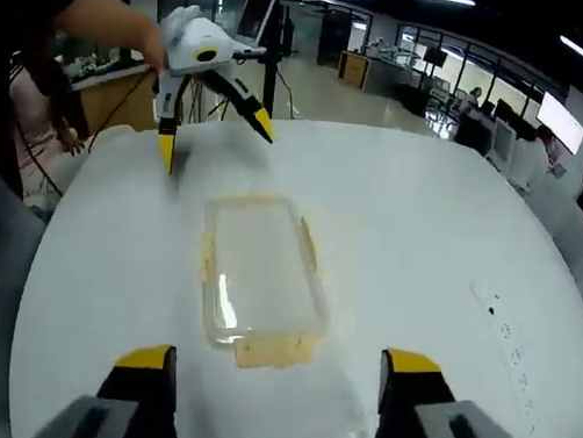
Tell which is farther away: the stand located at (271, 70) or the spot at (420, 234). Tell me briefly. I'd go with the stand located at (271, 70).
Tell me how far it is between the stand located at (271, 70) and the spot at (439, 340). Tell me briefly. Looks like 76.6 centimetres.
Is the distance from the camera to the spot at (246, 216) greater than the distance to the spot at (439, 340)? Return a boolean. True
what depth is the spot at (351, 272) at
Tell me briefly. The camera is 24.8 centimetres from the spot at (351, 272).
